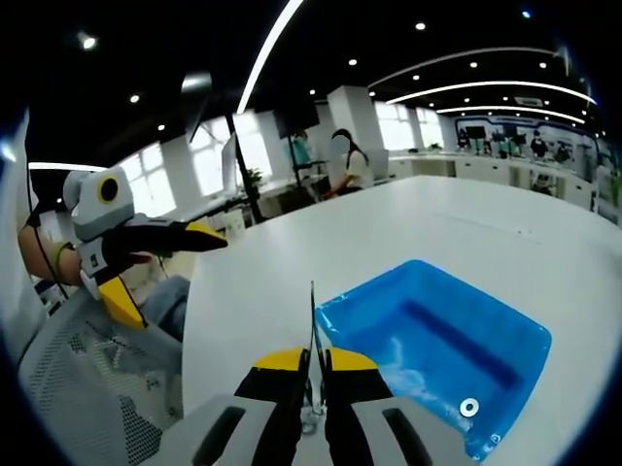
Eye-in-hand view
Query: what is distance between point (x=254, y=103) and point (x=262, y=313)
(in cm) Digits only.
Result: 471.9
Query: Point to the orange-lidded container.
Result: Orange-lidded container not found.
